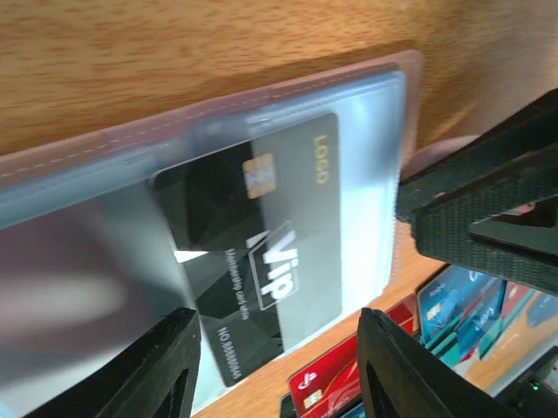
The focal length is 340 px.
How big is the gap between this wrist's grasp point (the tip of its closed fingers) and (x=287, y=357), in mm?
67

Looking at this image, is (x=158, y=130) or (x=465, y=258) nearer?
(x=158, y=130)

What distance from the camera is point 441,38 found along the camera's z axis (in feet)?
0.389

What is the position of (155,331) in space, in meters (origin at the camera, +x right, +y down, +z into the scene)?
(-0.027, 0.028, 0.077)

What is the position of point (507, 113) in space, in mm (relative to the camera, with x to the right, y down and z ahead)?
(111, -45, 162)

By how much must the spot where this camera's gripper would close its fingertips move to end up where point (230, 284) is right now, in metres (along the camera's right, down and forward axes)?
(-0.014, -0.010, 0.007)

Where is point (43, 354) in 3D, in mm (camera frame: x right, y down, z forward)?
(-59, 37, 85)

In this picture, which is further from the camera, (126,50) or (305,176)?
(305,176)

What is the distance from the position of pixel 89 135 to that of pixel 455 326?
24.9 cm

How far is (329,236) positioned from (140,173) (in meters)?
0.066

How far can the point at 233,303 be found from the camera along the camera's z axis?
10.6 cm

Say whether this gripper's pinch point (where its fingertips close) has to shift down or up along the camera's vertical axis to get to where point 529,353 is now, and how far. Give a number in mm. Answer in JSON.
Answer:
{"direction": "down", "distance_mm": 159}

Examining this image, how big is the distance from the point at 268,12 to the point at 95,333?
0.094 m

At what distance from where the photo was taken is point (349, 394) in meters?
0.197

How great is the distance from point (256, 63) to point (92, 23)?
0.038 m

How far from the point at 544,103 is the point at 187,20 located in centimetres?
12.7

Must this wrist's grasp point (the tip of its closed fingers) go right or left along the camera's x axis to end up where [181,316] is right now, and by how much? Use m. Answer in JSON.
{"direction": "left", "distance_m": 0.025}

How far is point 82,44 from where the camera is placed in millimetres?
68

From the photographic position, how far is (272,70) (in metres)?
0.091

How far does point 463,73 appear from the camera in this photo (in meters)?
0.133

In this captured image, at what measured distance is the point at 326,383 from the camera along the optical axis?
0.179 metres

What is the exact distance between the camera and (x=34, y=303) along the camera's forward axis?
78mm

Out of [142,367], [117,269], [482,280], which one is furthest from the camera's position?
[482,280]

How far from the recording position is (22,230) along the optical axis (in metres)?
0.071

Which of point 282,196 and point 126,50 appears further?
point 282,196

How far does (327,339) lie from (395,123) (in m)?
0.105

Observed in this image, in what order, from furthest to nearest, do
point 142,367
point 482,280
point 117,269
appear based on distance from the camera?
point 482,280 → point 117,269 → point 142,367
